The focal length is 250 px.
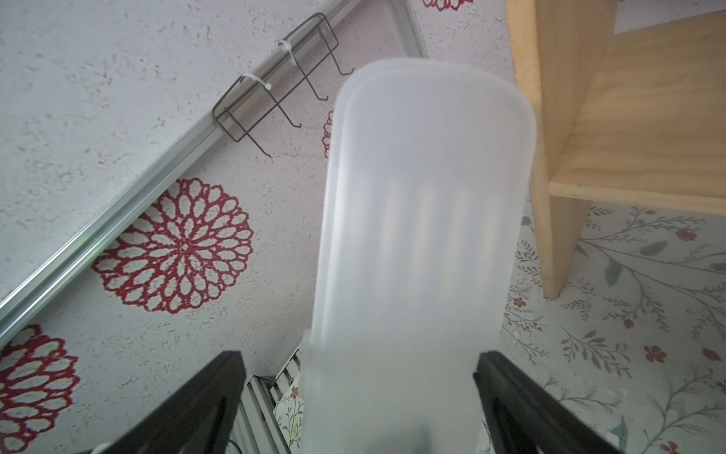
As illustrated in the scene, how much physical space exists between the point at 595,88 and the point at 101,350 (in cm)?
67.7

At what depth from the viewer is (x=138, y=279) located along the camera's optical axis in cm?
37.8

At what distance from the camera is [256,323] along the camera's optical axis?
51.4cm

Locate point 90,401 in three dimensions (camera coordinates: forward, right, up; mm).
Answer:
(374, -397, -246)

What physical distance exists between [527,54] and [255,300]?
0.523 meters

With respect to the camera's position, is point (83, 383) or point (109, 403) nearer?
point (83, 383)

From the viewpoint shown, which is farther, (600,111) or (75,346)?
(75,346)

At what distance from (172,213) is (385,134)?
16.35 inches

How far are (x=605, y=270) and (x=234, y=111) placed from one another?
0.555 metres

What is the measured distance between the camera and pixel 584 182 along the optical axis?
194 millimetres

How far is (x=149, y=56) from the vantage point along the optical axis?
32.9 centimetres

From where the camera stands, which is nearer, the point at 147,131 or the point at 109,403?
the point at 147,131

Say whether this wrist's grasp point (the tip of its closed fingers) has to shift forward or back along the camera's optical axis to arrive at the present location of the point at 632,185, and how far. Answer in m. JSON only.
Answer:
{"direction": "forward", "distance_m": 0.080}

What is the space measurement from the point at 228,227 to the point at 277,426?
334mm

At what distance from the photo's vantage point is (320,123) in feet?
1.636

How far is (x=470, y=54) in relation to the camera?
519mm

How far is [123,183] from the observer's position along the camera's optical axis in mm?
342

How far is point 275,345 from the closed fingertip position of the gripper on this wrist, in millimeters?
533

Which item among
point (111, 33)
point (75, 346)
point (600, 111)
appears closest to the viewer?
point (600, 111)

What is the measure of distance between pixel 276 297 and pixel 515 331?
16.79 inches

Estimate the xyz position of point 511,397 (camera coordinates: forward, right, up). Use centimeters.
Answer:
(7.9, 4.7, -5.1)

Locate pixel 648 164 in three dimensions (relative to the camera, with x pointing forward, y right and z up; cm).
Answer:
(17.7, 20.2, 3.7)

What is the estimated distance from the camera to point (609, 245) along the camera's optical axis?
1.135ft

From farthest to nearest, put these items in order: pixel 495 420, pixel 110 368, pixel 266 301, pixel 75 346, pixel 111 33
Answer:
1. pixel 266 301
2. pixel 110 368
3. pixel 75 346
4. pixel 111 33
5. pixel 495 420

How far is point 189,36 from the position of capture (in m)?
0.349

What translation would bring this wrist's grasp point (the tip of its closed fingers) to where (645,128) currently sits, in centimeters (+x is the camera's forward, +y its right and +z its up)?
(9.7, 21.6, 11.7)

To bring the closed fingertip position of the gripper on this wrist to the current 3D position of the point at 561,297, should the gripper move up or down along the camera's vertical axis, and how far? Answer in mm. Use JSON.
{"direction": "down", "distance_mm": 43}
